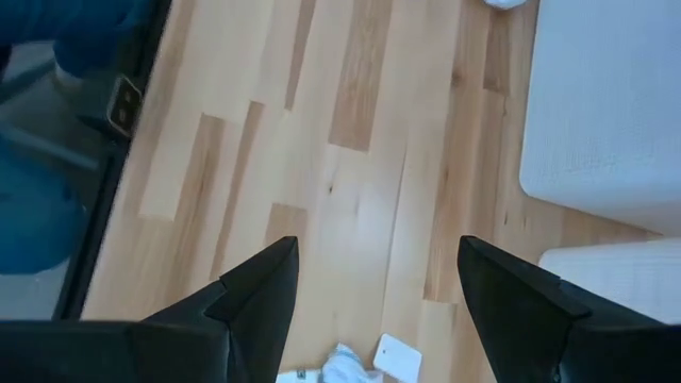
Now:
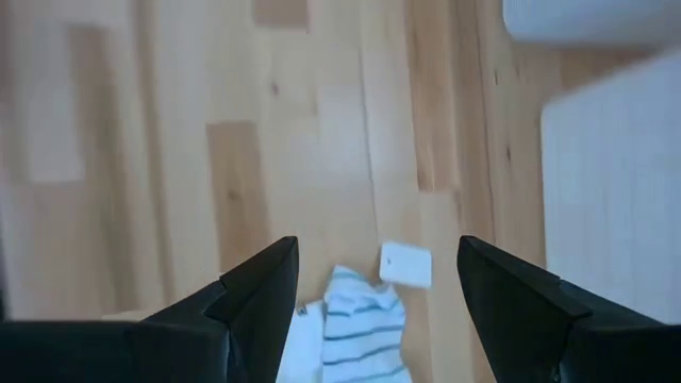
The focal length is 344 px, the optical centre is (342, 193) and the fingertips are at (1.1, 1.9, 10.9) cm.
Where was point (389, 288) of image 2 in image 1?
[379, 377]
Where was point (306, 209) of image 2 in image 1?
[328, 288]
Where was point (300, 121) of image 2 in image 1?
[342, 218]
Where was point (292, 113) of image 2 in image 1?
[338, 210]
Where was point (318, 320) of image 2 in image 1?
out of view
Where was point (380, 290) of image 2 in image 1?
[371, 375]
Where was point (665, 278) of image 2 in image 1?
out of view
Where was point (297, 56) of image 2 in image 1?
[353, 170]
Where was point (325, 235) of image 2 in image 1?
[336, 314]
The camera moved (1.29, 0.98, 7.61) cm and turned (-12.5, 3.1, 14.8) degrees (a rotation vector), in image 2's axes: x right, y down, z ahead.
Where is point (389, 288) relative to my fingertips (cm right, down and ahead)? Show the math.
Match in image 1: (379, 377)
Lens distortion: small, but there's too little parallax to triangulate reliably
Depth ≈ 31.2 cm
Right of the camera ≈ 4.4 cm
Down from the camera ≈ 8.7 cm
Offset = (right, down, depth) − fingertips = (4.4, 8.7, 31.2) − (1.1, 1.9, 10.9) = (3.3, 6.8, 20.3) cm
Between the fingers? no
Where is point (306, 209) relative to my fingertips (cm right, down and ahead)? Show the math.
Match in image 1: (328, 288)
Lens distortion: small
Corrected for the turn = (328, 288) rotated by (12.5, -3.1, -14.8) degrees = (325, 214)
Parallax in x = 325 − 306 = 19 px
Pixels from centre = 325 − 342 = -17 px
Depth = (focal length × move right − pixels from centre × move ahead) / parallax = (344 × 1.29 − (-17) × 7.61) / 19 = (443.76 − (-129.37)) / 19 = 573.13 / 19 = 30.2 cm
Right of the camera = (x − centre x) × depth / focal length = (306 − 342) × 30.2 / 344 = -3.2 cm
Down from the camera = (y − centre y) × depth / focal length = (209 − 193) × 30.2 / 344 = 1.4 cm
Offset = (right, down, depth) − fingertips = (-3.2, 1.4, 30.2) − (1.1, 1.9, 10.9) = (-4.3, -0.5, 19.3) cm
Between the fingers? no
